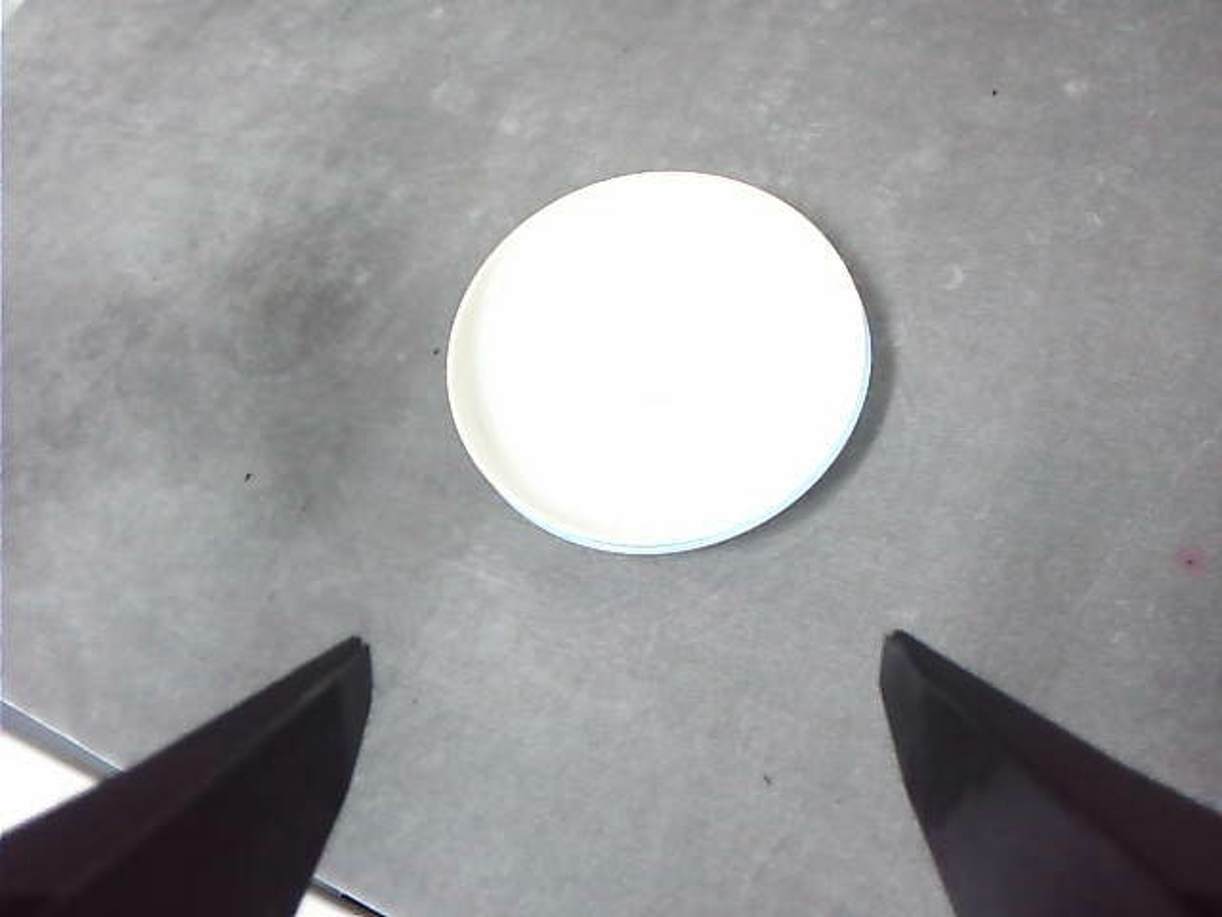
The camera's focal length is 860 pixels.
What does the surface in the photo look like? It is a flat, mottled grey surface with some darker smudges and small specks.
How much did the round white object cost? Can't tell from the photo.
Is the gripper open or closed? The gripper is open, with a wide gap between its two fingers.
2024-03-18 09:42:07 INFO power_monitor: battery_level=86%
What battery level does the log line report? The log line reports a battery level of 86%.
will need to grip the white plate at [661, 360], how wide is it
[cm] 20.4 centimeters
